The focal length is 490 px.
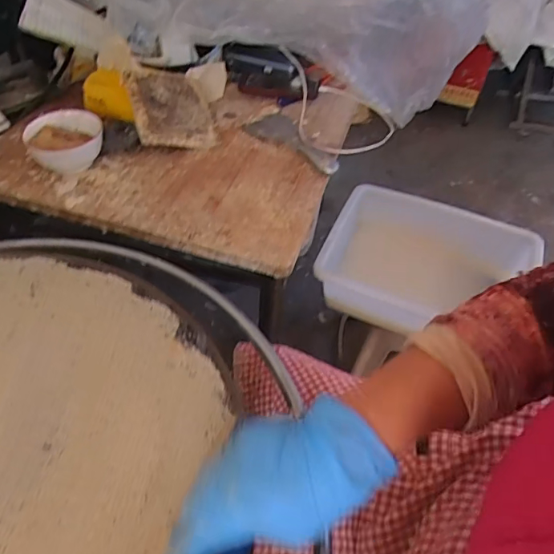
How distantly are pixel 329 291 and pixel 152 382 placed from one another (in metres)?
0.415

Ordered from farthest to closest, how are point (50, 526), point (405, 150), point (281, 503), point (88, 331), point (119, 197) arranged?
point (405, 150)
point (119, 197)
point (88, 331)
point (50, 526)
point (281, 503)

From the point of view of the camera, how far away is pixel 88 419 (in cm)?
48.1

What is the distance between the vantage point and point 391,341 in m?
0.943

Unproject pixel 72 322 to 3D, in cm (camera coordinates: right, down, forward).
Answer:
(-23.3, 5.1, 55.0)

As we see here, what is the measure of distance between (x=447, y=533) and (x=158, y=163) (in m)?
0.648

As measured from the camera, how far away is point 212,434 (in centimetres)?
48.0

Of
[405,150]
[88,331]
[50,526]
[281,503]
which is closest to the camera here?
[281,503]

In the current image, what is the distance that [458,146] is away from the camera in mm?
1760

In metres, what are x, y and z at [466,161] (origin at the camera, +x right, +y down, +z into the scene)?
(0.666, -0.410, 1.722)

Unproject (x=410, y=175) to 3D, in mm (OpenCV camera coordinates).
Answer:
(473, -360, 1722)

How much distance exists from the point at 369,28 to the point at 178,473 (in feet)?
2.709

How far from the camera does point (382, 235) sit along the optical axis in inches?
37.51

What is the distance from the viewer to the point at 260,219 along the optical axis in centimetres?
71.4

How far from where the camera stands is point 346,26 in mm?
872

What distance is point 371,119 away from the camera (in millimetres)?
976

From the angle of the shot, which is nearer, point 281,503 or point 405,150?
point 281,503

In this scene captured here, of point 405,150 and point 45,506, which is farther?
point 405,150

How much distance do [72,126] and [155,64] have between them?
0.226 metres

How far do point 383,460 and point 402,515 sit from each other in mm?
212

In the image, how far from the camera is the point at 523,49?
1.521 metres

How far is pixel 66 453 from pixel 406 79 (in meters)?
0.899

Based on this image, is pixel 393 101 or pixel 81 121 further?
pixel 393 101
